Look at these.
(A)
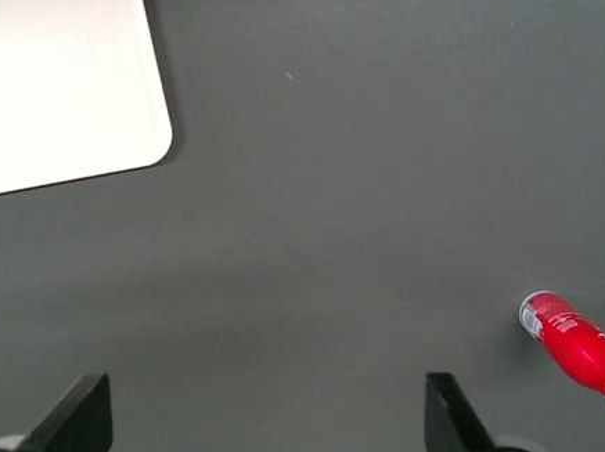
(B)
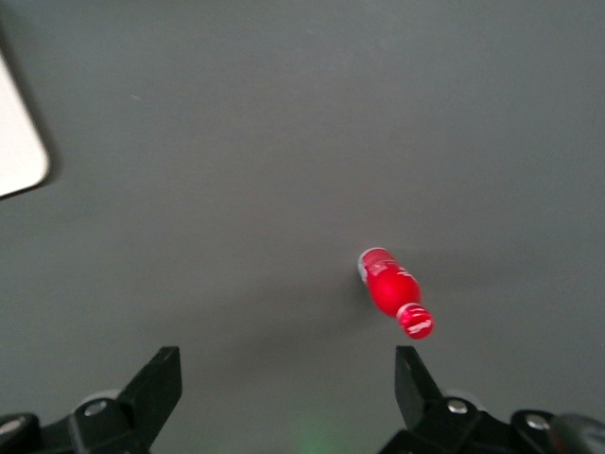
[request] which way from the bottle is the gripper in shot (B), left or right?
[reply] Left
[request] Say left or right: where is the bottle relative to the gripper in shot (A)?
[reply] Right
